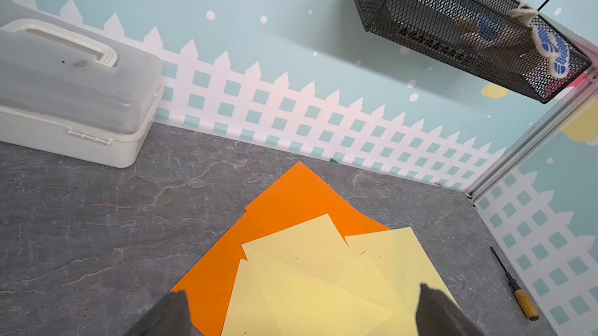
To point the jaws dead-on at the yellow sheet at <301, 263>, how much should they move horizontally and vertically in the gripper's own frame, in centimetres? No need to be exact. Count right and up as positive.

1, -30

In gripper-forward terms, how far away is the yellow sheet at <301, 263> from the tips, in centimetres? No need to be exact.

29

